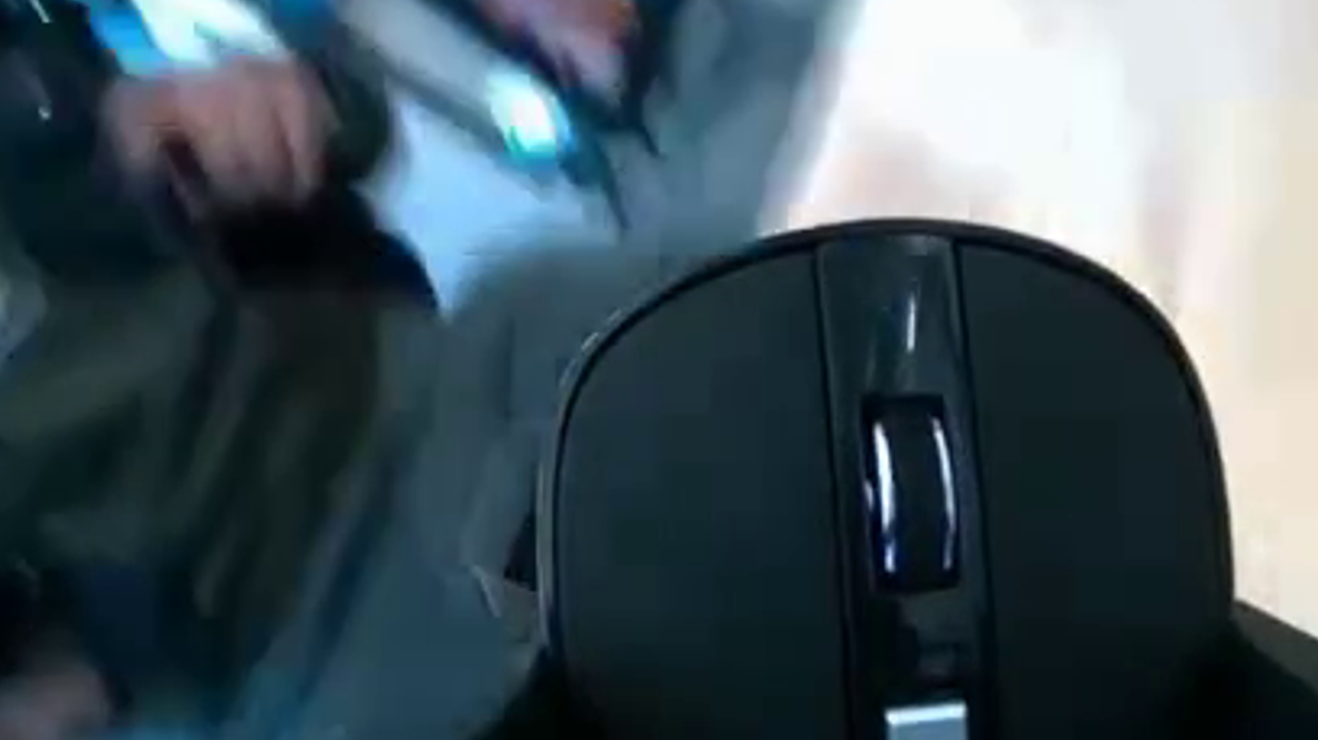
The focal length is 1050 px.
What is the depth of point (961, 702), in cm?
8.7
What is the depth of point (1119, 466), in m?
0.09
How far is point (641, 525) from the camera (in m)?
0.09
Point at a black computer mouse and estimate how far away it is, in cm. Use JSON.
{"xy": [889, 528], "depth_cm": 8.7}
